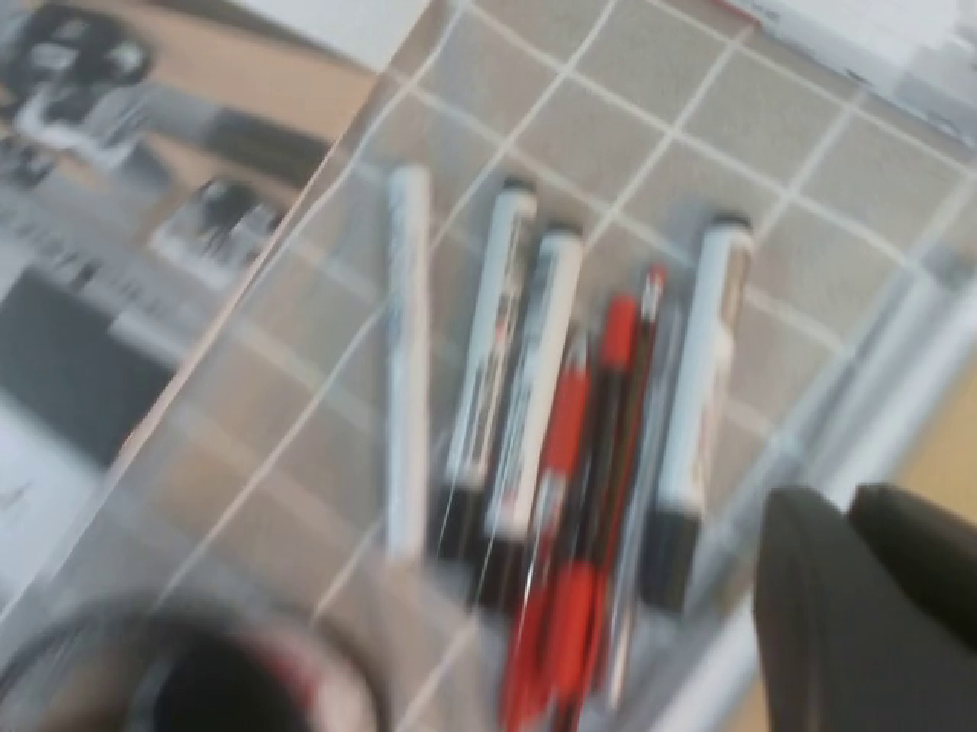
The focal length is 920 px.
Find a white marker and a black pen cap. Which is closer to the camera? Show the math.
White marker: at (408, 191), depth: about 33.4 cm
Black pen cap: at (669, 529), depth: about 30.0 cm
Depths: 30.0 < 33.4
Closer: black pen cap
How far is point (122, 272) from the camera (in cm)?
35.2
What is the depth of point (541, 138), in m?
0.346
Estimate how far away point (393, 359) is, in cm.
32.4
